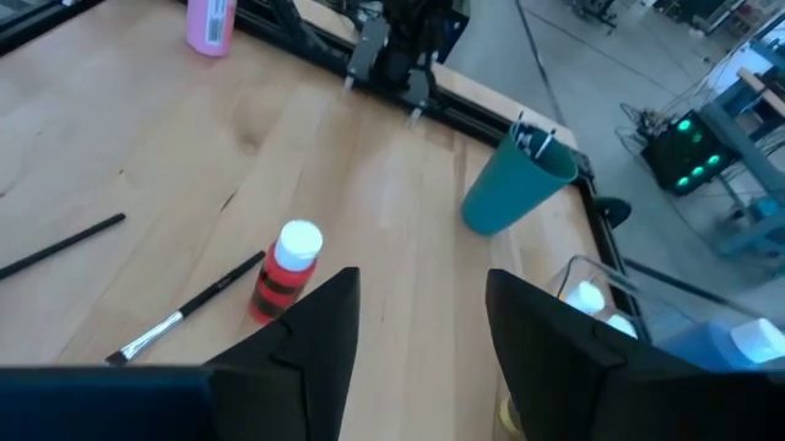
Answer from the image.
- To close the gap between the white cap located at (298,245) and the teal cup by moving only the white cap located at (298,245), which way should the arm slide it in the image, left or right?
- Right.
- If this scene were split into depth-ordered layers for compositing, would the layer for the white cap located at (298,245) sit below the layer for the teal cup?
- No.
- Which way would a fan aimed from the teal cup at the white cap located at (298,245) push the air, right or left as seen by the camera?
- Left.
